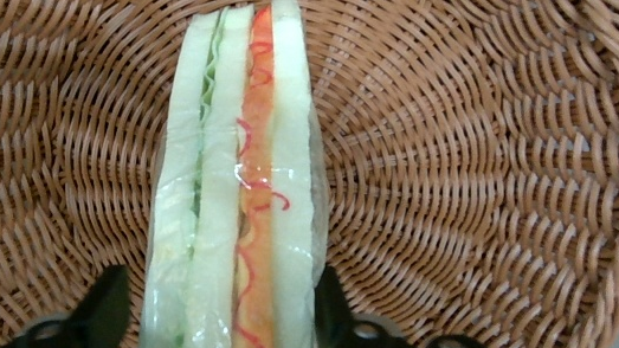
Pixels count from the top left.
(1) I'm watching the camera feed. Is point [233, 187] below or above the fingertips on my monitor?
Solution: Above
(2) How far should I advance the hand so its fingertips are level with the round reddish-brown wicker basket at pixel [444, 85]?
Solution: 5.3 centimetres
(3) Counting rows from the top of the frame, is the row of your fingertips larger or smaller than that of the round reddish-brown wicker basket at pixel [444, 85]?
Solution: Larger
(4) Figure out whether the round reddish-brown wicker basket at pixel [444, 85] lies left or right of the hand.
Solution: Right
